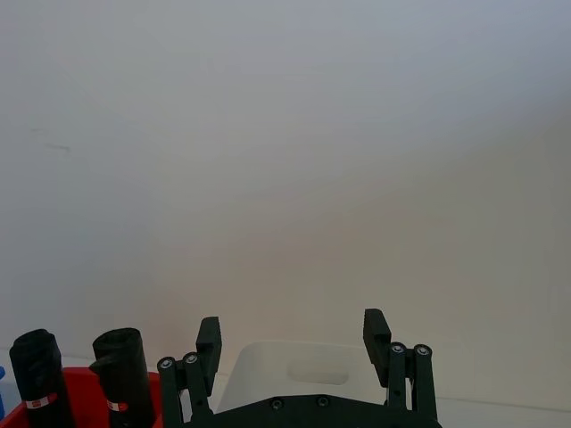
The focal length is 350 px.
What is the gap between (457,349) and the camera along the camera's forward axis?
1.572 ft

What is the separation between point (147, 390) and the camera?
0.39 m

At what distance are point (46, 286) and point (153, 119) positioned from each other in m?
0.33

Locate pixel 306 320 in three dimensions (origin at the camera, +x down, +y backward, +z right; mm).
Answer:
(152, -503, 32)

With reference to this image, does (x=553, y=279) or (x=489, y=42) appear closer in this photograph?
(x=489, y=42)

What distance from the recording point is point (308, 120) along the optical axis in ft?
1.40

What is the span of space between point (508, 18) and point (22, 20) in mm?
577

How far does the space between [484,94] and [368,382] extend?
1.206 feet

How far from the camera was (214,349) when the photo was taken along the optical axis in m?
0.15

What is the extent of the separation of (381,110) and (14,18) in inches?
18.83

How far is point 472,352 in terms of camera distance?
1.561 feet

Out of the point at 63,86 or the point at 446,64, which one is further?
the point at 63,86

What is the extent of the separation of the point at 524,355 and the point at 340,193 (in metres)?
0.33

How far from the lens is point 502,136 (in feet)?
1.30

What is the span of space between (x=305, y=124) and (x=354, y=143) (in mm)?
64

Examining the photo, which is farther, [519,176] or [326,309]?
[326,309]

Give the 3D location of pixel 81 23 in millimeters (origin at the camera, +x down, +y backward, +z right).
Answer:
(-240, -436, -254)

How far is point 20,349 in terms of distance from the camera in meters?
0.36

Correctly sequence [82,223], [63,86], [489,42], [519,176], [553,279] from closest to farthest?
1. [489,42]
2. [519,176]
3. [553,279]
4. [63,86]
5. [82,223]

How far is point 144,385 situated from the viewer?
0.39 m

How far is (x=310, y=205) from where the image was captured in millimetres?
455

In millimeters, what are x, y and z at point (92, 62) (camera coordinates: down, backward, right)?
(-196, -448, -247)

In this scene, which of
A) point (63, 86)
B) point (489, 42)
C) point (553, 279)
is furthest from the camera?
point (63, 86)
